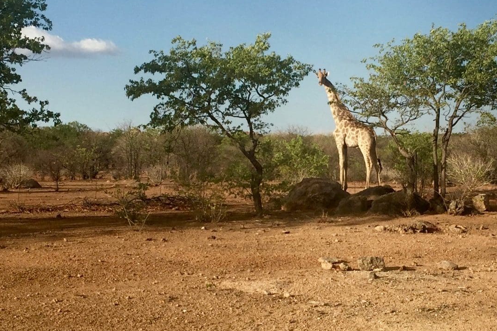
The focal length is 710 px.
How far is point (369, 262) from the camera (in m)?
9.227
